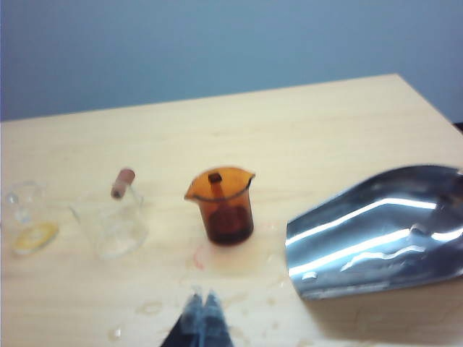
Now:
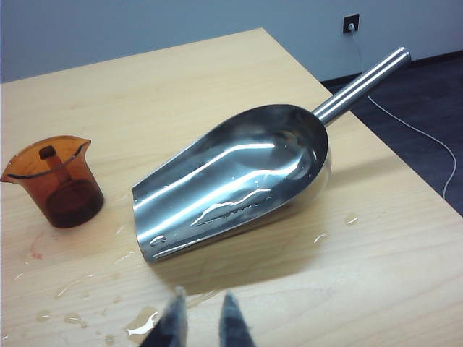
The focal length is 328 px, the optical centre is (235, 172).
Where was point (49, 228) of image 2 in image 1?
[207, 243]
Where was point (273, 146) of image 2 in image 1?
[433, 207]
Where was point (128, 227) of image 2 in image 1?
[277, 258]
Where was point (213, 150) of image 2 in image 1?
[364, 200]
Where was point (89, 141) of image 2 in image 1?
[253, 175]
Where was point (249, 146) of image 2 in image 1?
[403, 202]
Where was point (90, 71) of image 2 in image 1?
[227, 102]
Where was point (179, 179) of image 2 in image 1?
[329, 222]
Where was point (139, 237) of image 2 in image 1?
[290, 271]
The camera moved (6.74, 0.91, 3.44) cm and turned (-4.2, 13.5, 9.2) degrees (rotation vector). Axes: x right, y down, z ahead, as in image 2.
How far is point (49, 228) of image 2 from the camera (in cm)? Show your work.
Same point in image 1: (207, 243)
Lens distortion: small
Corrected for the turn = (207, 243) rotated by (4.2, -13.5, -9.2) degrees = (138, 231)
Parallax in x = 138 − 49 = 89 px
Pixels from centre = 138 − 235 = -97 px
Depth = (focal length × move right − pixels from centre × move ahead) / parallax = (328 × 6.74 − (-97) × 3.44) / 89 = (2210.72 − (-333.68)) / 89 = 2544.4 / 89 = 28.6 cm
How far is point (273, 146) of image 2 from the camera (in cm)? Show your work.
Same point in image 1: (433, 207)
Lens distortion: small
Corrected for the turn = (433, 207) rotated by (4.2, -13.5, -9.2) degrees = (340, 158)
Parallax in x = 340 − 273 = 67 px
Pixels from centre = 340 − 235 = 105 px
Depth = (focal length × move right − pixels from centre × move ahead) / parallax = (328 × 6.74 − 105 × 3.44) / 67 = (2210.72 − 361.2) / 67 = 1849.52 / 67 = 27.6 cm
